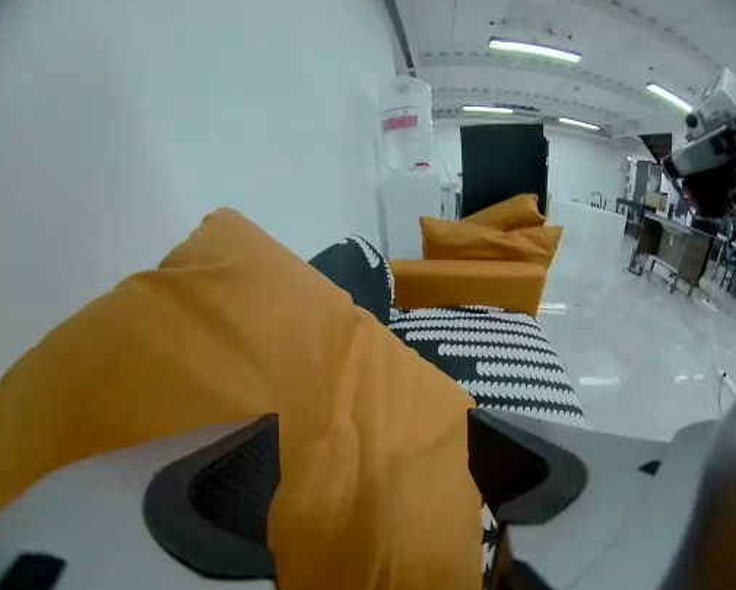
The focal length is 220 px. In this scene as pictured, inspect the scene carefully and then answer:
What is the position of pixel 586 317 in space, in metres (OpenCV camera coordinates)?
(1.695, 0.157, 1.264)

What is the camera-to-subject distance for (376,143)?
1.00m

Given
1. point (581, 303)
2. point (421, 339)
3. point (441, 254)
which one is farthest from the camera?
point (581, 303)

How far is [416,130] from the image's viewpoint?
88.9cm

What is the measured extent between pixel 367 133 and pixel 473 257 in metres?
0.74

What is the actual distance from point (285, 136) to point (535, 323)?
90.6 cm

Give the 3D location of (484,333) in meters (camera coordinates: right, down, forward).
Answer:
(0.349, 0.115, 0.606)

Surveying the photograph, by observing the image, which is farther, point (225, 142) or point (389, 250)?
point (389, 250)

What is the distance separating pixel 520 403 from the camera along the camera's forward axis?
15.04 inches

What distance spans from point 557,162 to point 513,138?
18.815 ft

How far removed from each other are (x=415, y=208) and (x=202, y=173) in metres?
0.95

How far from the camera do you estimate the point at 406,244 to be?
1133 mm

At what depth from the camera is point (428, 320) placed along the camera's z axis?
2.318 feet

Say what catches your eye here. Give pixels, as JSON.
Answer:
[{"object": "cushion", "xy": [254, 358]}]

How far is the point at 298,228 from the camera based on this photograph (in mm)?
484

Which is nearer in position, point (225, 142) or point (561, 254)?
point (225, 142)

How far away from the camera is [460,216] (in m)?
0.97

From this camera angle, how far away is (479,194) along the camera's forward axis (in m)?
0.87
